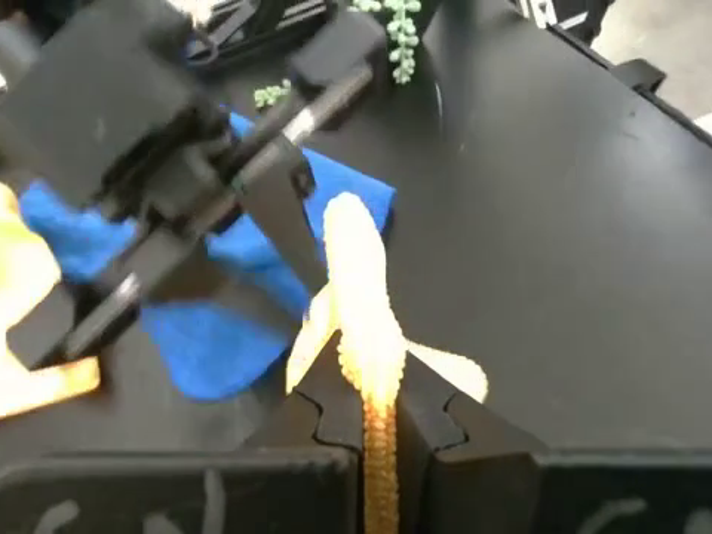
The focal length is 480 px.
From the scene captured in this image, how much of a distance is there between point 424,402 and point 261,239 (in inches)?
9.68

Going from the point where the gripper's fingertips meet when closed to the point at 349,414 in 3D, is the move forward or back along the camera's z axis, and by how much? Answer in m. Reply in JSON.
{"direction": "back", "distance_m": 0.042}

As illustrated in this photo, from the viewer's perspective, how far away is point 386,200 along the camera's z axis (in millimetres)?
314

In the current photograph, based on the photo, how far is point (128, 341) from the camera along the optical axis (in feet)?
0.943

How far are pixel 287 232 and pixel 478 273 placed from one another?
0.163 metres

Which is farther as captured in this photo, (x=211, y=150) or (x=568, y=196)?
(x=568, y=196)

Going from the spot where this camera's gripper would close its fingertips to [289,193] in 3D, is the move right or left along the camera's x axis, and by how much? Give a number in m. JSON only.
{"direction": "left", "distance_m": 0.026}

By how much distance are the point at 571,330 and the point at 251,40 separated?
13.67 inches

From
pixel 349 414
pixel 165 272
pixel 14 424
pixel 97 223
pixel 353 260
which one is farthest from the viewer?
pixel 97 223

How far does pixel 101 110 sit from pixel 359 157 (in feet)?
0.805

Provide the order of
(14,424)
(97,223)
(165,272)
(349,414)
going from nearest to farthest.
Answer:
(349,414), (165,272), (14,424), (97,223)

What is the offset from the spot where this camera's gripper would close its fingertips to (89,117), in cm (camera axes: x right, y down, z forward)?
(-7.6, -6.2, 1.9)

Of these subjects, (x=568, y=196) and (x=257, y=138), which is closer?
(x=257, y=138)

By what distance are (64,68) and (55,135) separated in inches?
0.71

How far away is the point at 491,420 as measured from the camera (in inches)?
2.62

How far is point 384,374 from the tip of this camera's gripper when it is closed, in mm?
30

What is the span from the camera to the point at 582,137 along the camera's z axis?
36.2 cm

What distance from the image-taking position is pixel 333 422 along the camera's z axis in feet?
0.213

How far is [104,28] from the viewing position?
0.123 meters

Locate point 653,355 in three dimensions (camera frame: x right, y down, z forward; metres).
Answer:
(0.163, 0.049, 0.275)

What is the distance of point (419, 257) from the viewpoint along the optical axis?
0.313 metres

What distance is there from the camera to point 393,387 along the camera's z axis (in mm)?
78

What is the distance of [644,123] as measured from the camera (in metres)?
0.366

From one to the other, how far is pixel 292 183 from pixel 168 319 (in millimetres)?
155

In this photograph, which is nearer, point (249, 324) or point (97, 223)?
point (249, 324)

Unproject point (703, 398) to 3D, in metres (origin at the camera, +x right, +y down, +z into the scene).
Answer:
(0.180, 0.069, 0.262)

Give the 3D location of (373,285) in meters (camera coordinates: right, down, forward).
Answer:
(0.003, 0.004, 0.100)
